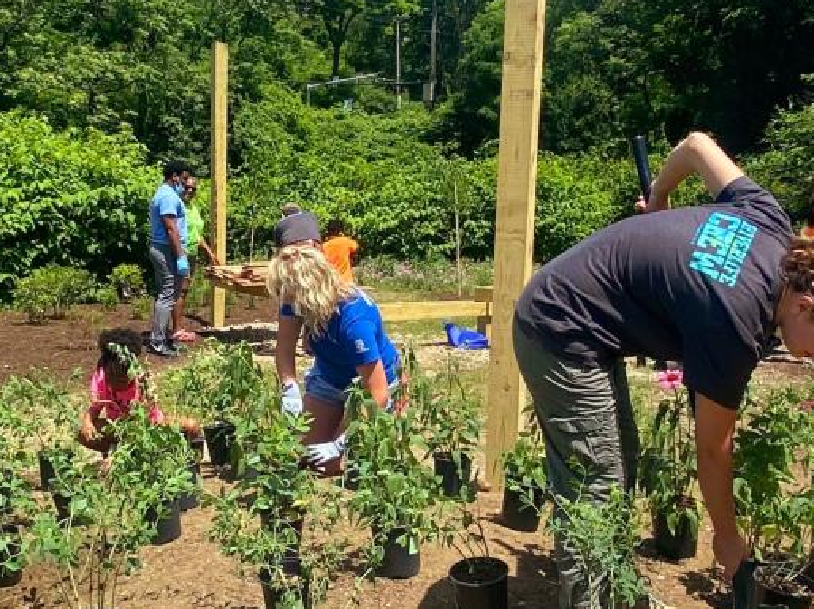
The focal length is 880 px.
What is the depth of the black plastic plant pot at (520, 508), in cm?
363.9
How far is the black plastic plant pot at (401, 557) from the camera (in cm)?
319.7
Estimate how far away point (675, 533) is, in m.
3.336
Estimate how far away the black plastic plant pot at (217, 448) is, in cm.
441.8
